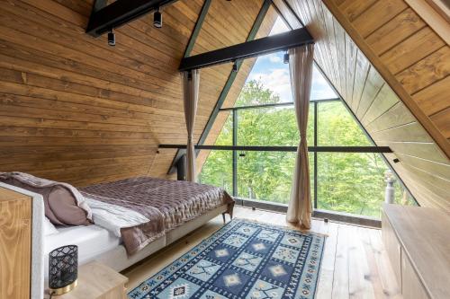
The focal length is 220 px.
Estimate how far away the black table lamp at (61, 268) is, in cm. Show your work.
Opposite edges: (62, 246), (62, 294)
Real size ≈ 24.3 cm
Size in the image = 294 − 246 = 48 px
Distance from the camera = focal length × real size / size in the image = 220 × 24.3 / 48 = 111.4 cm
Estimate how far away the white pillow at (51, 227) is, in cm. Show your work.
Opposite edges: (44, 216), (44, 235)
Real size ≈ 13.1 cm
Size in the image = 235 − 216 = 19 px
Distance from the camera = focal length × real size / size in the image = 220 × 13.1 / 19 = 151.7 cm
